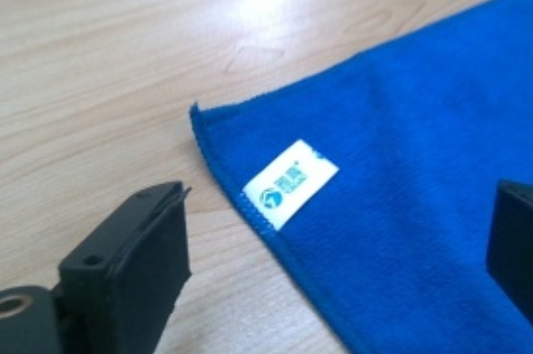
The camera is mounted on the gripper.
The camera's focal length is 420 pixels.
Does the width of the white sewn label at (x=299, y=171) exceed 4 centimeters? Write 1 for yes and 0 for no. 0
